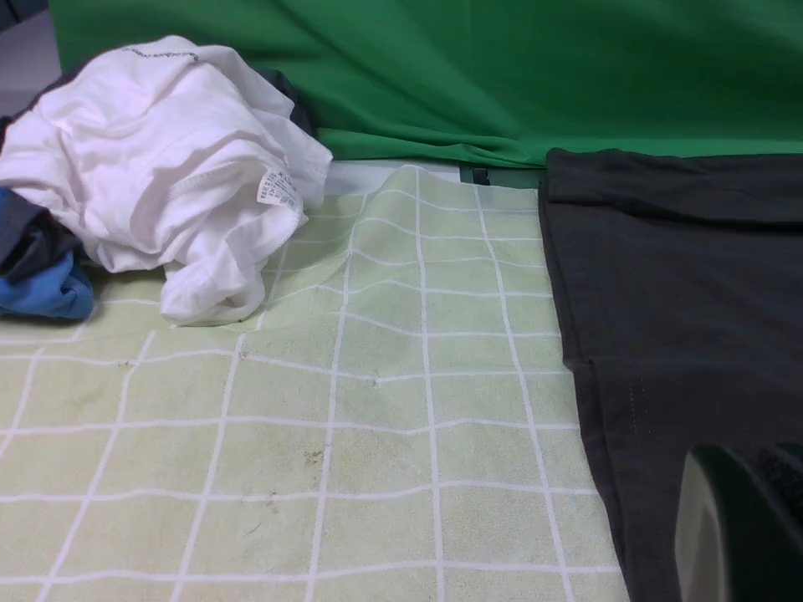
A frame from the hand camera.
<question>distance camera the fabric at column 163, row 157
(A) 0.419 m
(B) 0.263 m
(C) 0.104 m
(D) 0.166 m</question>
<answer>A</answer>
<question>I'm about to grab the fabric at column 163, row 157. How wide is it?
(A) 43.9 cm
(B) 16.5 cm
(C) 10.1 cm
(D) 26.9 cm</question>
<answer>B</answer>
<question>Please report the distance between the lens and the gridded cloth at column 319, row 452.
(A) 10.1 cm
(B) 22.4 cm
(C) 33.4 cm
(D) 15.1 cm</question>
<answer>C</answer>
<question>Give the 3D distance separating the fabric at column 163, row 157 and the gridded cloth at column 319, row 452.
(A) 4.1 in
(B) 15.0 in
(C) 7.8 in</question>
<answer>C</answer>
